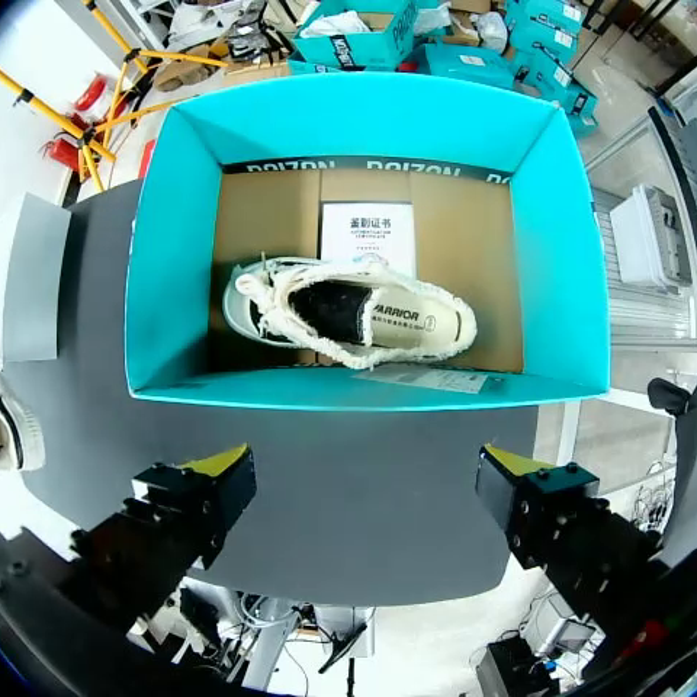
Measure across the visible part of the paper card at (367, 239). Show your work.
Physical size ~ 11.2 cm
Opposite edges: (320, 239), (414, 239)
Apparent size = 414 - 320 = 94 px
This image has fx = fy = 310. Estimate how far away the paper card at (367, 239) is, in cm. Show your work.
Distance from the camera = focal length * physical size / apparent size = 310 * 11.2 / 94 = 36.9 cm
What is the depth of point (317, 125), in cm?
25.8
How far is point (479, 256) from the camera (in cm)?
34.1
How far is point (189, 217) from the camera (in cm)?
27.2
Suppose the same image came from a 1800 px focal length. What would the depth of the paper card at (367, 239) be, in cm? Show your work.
Distance from the camera = focal length * physical size / apparent size = 1800 * 11.2 / 94 = 214.5 cm
